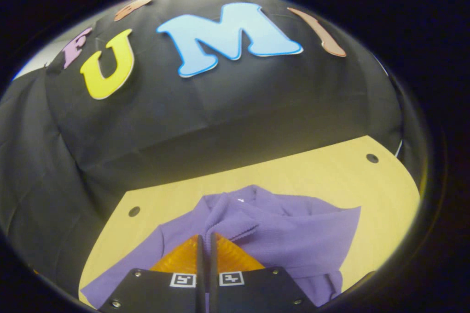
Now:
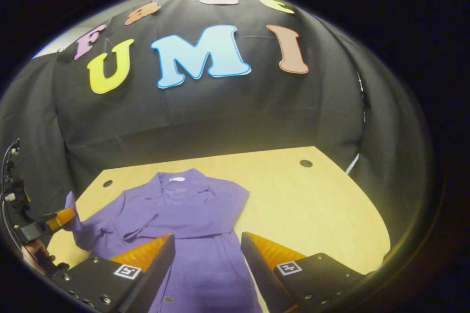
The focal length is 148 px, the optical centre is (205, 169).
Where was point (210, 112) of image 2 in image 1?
[262, 103]
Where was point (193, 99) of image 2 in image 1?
[236, 88]
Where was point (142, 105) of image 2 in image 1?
[163, 104]
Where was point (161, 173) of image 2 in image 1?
[208, 197]
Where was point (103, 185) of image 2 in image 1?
[129, 214]
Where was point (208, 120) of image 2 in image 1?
[260, 115]
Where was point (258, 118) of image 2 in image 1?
[317, 108]
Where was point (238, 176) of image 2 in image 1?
[314, 188]
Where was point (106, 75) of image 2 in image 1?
[105, 75]
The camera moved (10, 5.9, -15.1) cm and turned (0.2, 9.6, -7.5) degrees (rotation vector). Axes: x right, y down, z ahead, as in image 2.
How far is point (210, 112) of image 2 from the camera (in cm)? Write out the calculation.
Match in image 1: (262, 103)
Lens distortion: too large to triangulate
Estimated depth ≈ 51.7 cm
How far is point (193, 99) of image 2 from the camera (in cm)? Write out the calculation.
Match in image 1: (236, 88)
Lens distortion: too large to triangulate
Estimated depth ≈ 49.2 cm
